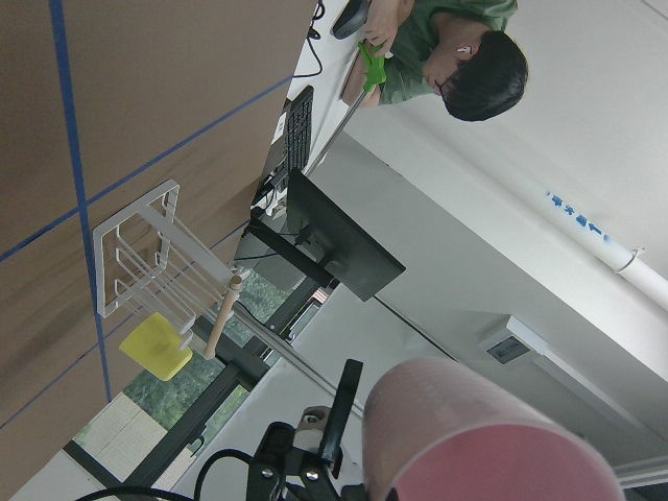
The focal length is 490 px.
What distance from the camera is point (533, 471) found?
21.9 cm

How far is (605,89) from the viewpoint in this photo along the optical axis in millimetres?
2288

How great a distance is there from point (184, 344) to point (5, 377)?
23.7 centimetres

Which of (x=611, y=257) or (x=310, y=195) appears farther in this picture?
(x=611, y=257)

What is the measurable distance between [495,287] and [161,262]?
2035 millimetres

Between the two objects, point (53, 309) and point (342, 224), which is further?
point (342, 224)

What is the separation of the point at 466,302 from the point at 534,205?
63.2 cm

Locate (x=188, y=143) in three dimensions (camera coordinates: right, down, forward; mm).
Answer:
(-191, -144, 636)

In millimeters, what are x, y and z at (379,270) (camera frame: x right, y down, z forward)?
(101, 39, 1089)

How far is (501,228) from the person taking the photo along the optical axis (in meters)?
2.428

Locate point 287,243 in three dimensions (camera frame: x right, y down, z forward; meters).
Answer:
(-0.120, -0.025, 1.237)

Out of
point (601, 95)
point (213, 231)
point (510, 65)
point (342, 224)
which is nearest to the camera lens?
point (213, 231)

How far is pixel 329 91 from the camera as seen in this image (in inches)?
52.16

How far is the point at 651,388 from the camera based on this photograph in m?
2.371

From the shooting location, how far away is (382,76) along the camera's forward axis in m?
1.321

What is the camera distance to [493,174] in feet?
8.274

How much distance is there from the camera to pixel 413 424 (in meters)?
0.185

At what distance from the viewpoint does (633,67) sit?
217.3cm

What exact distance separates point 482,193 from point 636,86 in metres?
0.822

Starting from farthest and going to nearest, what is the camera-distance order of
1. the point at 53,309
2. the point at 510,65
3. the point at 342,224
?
1. the point at 510,65
2. the point at 342,224
3. the point at 53,309

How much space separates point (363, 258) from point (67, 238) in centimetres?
66.3

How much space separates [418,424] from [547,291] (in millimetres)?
2390

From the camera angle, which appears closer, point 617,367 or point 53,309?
point 53,309
